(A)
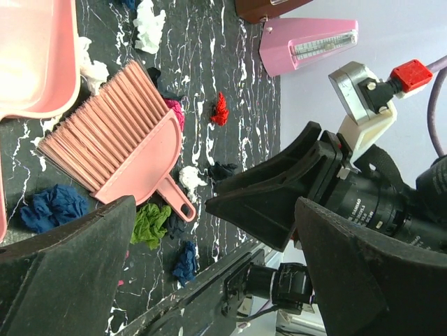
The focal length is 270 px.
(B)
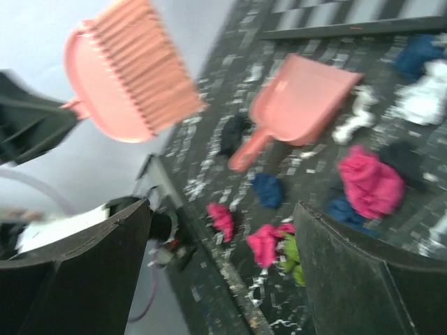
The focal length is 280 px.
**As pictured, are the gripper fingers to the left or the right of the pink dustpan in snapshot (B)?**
Left.

